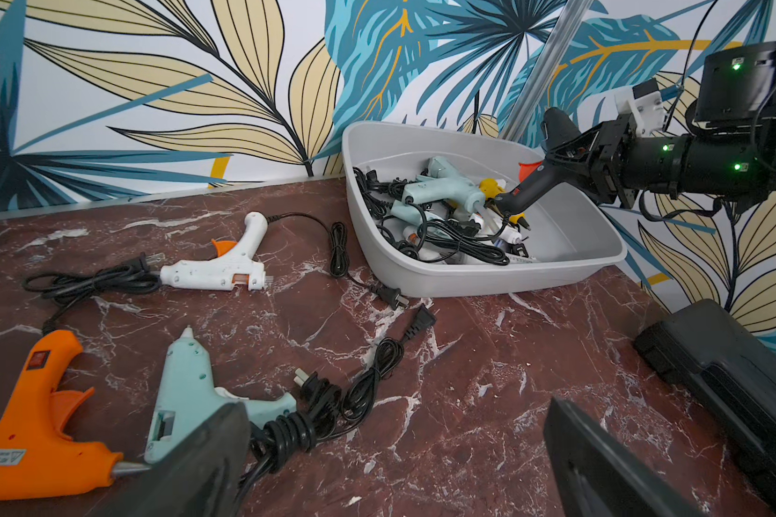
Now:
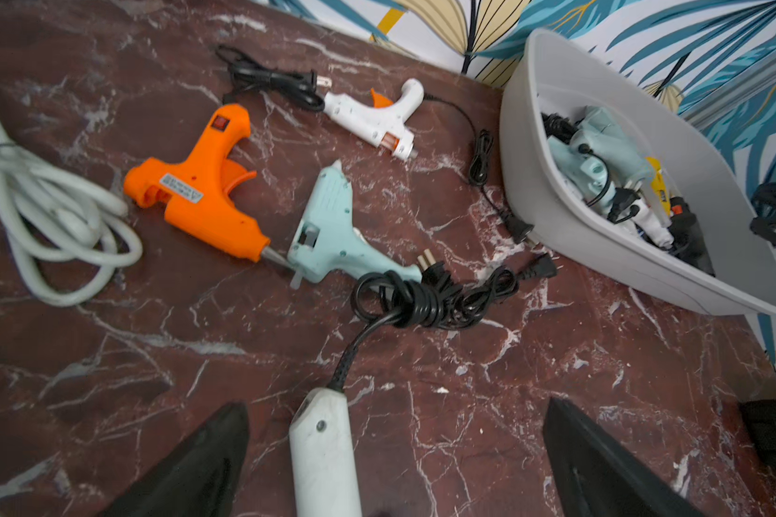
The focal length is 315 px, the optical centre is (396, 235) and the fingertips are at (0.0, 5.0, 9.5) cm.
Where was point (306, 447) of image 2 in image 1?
out of view
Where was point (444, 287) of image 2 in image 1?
[317, 399]
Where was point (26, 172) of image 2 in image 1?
out of view
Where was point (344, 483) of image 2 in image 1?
out of view
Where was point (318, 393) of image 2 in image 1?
out of view
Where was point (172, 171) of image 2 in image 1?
out of view
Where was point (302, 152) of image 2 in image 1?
[150, 335]
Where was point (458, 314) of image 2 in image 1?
[349, 412]
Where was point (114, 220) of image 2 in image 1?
out of view
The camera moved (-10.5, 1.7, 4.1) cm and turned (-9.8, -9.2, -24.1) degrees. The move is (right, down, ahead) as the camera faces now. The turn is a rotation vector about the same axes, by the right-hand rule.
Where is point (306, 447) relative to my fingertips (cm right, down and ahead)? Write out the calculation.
In image 1: out of view, so can't triangulate
Depth: about 18.0 cm
Right of the camera: about -5.2 cm
Down from the camera: about 11.4 cm
From the fingertips = (right, down, depth) - fingertips = (-5.2, 11.4, 18.0) - (0.0, 5.0, 9.5) = (-5.2, 6.4, 8.5) cm
Would the fingertips close on that exact spot? no
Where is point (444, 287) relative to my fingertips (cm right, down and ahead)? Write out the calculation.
In image 1: (317, 399)
Lens distortion: small
Corrected for the turn = (317, 399) rotated by (9.8, 9.2, 24.1) degrees = (328, 301)
Parallax in x = 328 - 444 = -116 px
Pixels from centre = 328 - 396 = -68 px
Depth = (focal length * move right - pixels from centre * move ahead) / parallax = (315 * (-10.5) - (-68) * 4.1) / (-116) = (-3307.5 - (-278.8)) / (-116) = -3028.7 / (-116) = 26.1 cm
Right of the camera: about 4.0 cm
Down from the camera: about 4.0 cm
From the fingertips = (right, down, depth) - fingertips = (4.0, 4.0, 26.1) - (0.0, 5.0, 9.5) = (4.0, -1.0, 16.6) cm
Would the fingertips close on that exact spot? no
